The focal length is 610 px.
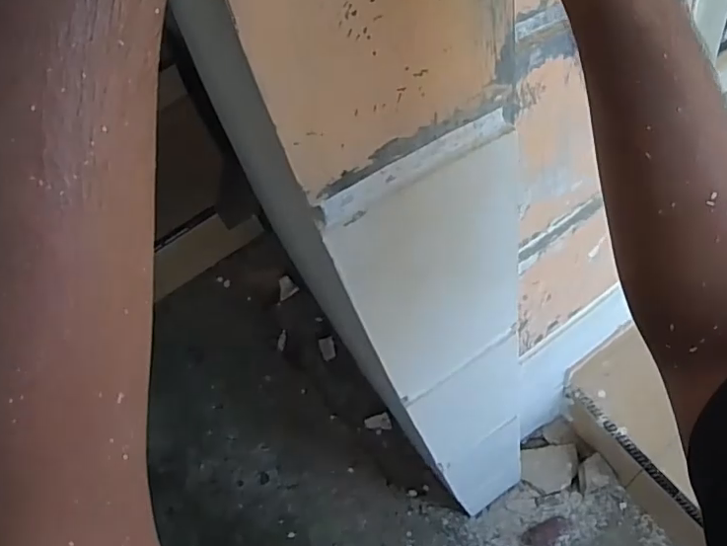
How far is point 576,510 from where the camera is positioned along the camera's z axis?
139.6cm

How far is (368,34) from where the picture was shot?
0.298 m

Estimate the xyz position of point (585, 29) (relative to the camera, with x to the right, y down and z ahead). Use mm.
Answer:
(93, -106, 235)

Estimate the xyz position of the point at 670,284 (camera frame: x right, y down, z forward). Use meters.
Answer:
(0.157, 0.008, 0.283)

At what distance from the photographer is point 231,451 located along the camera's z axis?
5.331 feet

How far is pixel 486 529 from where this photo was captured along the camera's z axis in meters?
1.432

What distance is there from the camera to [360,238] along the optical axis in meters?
0.421

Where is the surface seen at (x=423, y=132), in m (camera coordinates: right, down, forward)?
(0.036, -0.088, 0.375)

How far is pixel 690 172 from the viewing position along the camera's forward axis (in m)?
0.243

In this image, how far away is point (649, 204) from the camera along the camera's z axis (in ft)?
0.871

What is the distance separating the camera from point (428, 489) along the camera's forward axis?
58.70 inches

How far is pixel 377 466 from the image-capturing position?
156.0 centimetres
